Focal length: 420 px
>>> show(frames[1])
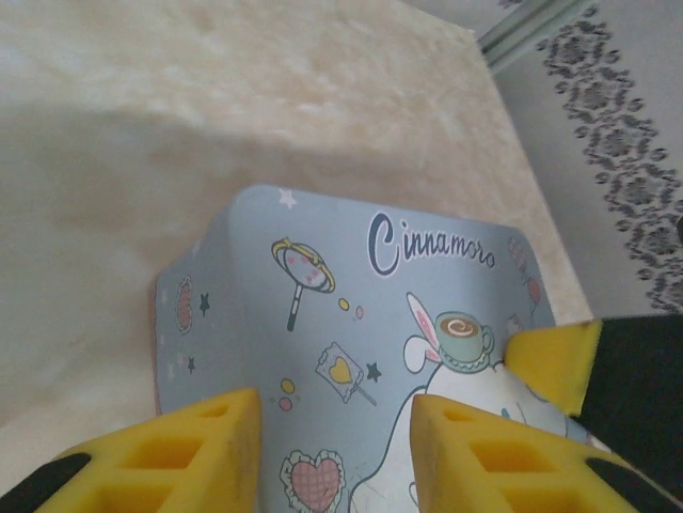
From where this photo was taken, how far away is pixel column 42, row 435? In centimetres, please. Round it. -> 13 cm
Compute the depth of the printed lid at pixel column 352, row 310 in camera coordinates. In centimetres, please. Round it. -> 13 cm
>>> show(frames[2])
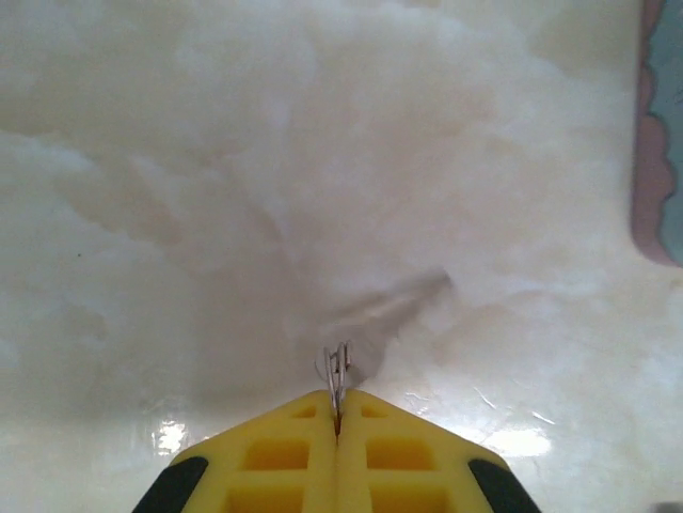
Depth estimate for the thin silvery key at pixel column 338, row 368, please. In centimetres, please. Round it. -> 11 cm
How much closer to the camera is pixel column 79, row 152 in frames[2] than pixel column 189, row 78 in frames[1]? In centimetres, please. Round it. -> 11 cm
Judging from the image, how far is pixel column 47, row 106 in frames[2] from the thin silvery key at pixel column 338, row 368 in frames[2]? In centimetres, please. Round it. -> 9 cm
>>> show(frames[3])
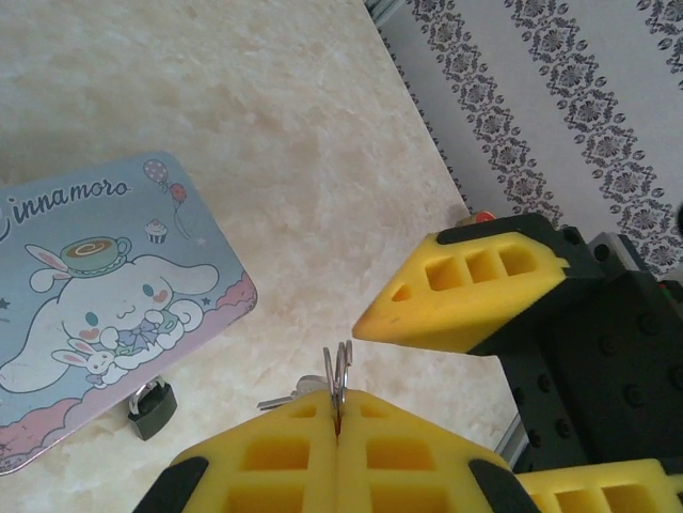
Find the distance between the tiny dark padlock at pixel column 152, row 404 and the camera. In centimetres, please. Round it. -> 28 cm
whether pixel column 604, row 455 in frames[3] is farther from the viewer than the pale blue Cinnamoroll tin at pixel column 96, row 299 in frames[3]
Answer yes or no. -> no
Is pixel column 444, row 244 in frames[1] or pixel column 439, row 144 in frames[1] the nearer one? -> pixel column 444, row 244 in frames[1]
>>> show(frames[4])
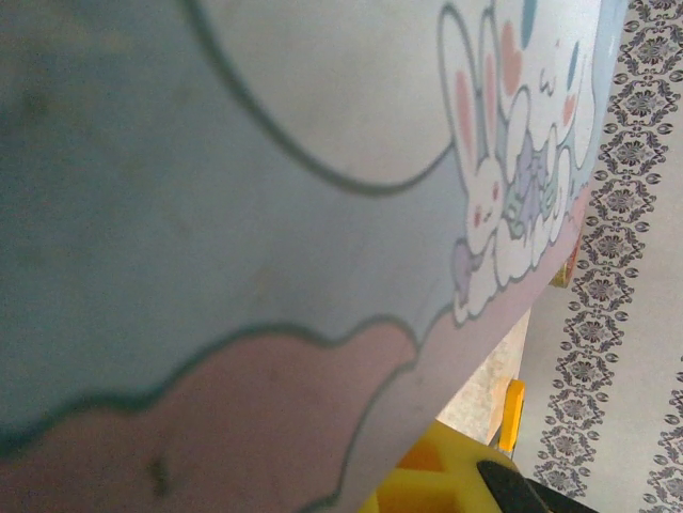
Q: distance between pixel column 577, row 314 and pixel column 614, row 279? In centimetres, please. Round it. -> 7 cm
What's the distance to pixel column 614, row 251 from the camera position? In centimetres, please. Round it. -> 54 cm
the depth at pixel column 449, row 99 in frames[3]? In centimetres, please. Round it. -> 75 cm
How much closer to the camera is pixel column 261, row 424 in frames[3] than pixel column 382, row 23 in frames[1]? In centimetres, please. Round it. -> 28 cm
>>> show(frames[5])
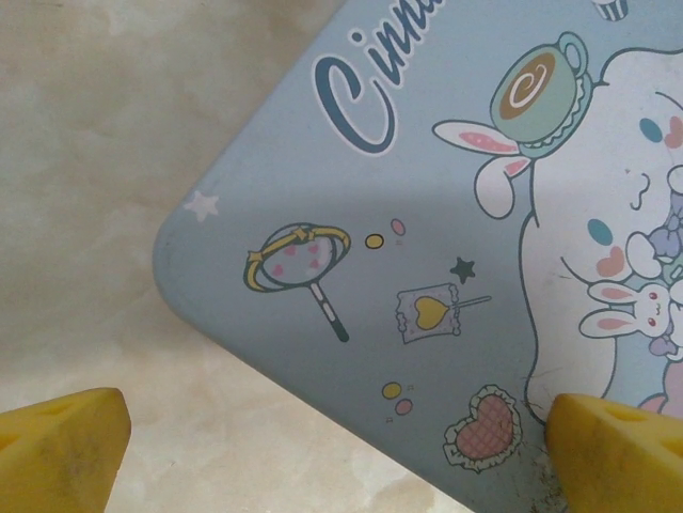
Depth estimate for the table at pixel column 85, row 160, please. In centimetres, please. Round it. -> 15 cm
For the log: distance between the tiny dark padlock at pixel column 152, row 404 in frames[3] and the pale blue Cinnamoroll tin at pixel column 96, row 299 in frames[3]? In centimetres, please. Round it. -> 9 cm
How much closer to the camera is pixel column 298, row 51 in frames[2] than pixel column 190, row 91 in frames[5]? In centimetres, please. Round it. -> 6 cm
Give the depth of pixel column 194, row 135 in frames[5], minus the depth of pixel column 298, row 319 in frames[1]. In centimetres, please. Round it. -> 4 cm
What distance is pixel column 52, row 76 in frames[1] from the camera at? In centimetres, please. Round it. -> 16 cm
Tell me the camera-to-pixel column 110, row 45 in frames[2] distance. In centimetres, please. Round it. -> 9 cm
